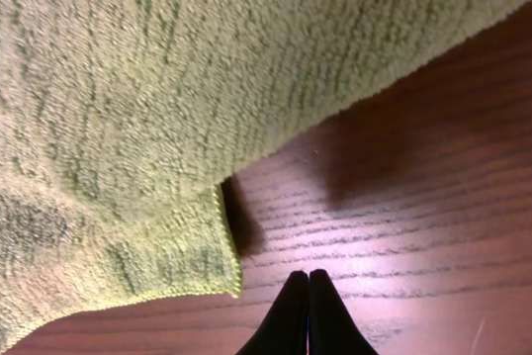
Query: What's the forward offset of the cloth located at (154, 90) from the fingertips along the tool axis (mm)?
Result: 30
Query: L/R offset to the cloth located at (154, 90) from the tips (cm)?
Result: 4.7 to the left
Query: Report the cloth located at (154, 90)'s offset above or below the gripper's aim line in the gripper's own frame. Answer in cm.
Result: 5.4 up
